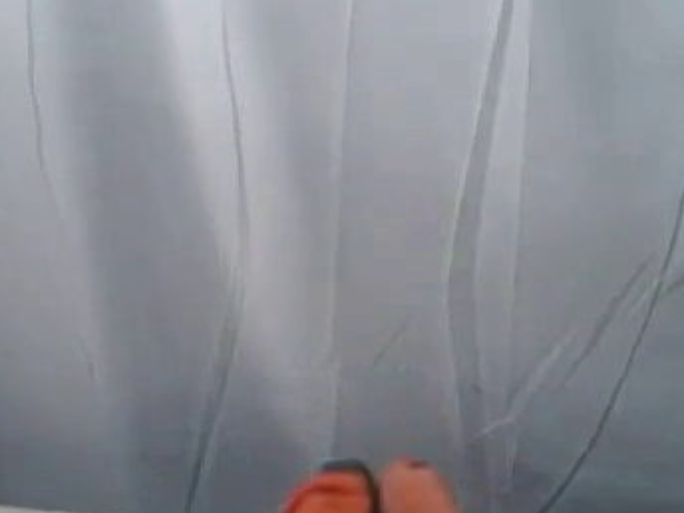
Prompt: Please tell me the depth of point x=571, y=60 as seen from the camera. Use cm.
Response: 77.1 cm

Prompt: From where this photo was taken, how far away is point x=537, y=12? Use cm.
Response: 76.8 cm

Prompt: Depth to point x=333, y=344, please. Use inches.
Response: 32.8 in

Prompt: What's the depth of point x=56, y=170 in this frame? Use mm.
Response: 832 mm

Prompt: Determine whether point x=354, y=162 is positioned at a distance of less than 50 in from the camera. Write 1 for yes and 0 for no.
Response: 1

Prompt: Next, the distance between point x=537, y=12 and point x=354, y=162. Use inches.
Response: 7.3 in

